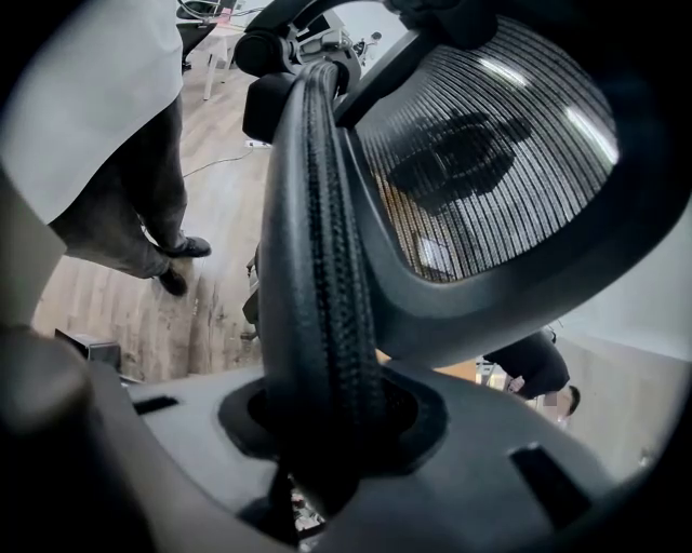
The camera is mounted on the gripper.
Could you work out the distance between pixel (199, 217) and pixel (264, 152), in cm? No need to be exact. Looks like 87 cm.
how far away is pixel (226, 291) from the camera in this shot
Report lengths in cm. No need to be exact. It's about 84 cm away.
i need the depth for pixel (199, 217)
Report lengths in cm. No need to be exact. About 82 cm.
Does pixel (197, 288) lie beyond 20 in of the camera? yes
